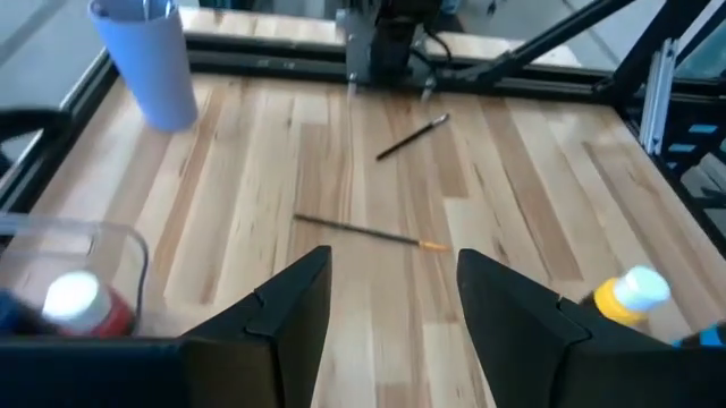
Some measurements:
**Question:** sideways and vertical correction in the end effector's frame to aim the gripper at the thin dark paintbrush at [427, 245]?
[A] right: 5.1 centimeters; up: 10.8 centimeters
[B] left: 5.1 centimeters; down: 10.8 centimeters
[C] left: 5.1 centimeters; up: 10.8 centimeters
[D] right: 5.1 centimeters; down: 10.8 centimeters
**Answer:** [D]

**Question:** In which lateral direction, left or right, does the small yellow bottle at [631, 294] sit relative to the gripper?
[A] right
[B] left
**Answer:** [A]

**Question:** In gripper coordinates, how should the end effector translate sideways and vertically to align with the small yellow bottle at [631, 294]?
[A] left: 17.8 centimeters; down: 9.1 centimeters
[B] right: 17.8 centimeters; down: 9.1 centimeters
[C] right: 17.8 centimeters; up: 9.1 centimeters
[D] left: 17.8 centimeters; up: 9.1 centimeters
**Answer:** [B]

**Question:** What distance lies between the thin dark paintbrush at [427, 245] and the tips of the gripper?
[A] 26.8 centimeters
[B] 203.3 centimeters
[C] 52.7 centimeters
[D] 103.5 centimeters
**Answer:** [A]

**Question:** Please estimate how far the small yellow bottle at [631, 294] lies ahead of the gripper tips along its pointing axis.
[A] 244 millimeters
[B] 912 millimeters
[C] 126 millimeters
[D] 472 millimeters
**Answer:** [C]

